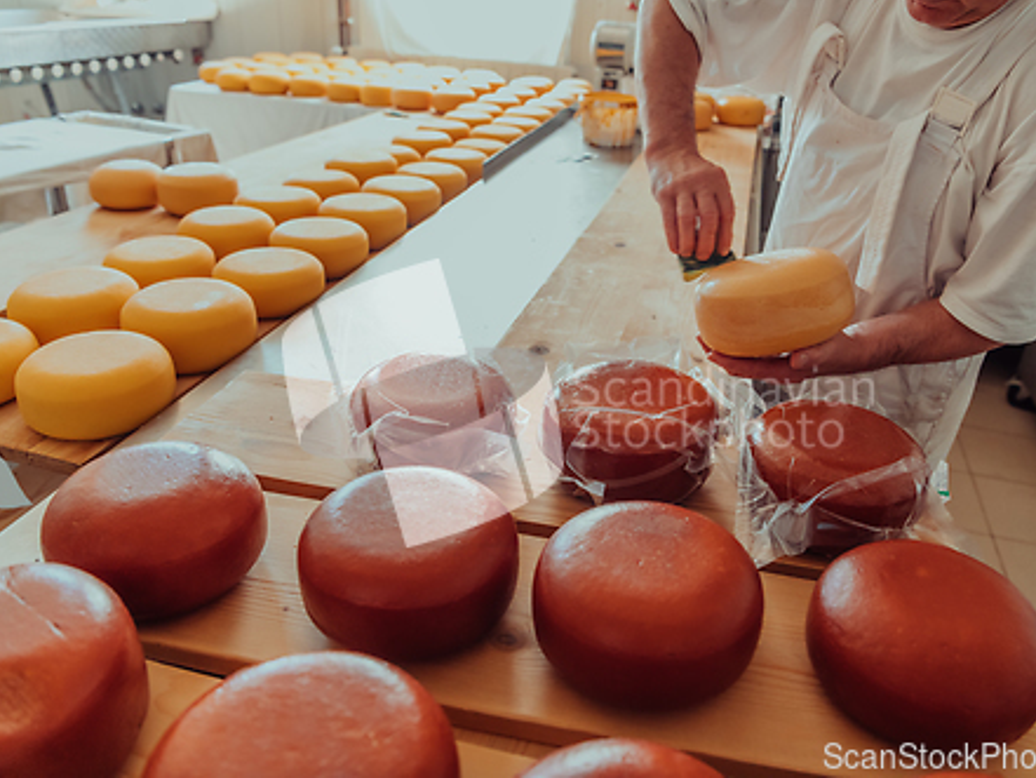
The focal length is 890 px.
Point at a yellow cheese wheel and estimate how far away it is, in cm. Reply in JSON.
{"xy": [95, 384], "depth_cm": 128.1}
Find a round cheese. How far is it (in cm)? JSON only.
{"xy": [929, 647], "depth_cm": 68.7}
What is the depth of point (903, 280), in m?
1.319
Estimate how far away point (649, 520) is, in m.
0.770
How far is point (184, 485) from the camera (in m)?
0.784
